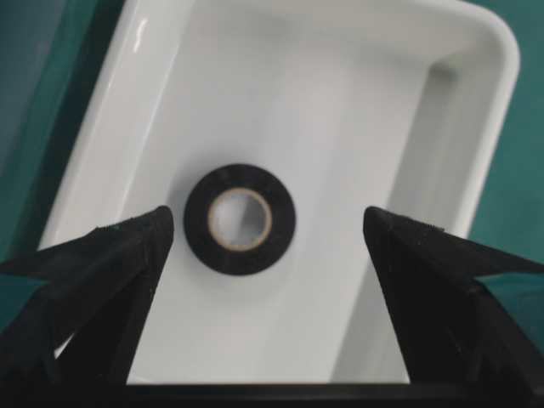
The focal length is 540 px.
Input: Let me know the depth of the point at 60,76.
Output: 0.350 meters.
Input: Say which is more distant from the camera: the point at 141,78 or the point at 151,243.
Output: The point at 141,78.
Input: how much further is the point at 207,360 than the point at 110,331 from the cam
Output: 0.207 meters.
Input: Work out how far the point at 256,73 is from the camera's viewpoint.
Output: 0.347 meters.
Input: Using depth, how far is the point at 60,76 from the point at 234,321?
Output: 0.193 meters.
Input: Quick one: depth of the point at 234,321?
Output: 0.338 meters.
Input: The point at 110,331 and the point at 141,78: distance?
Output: 0.229 meters.
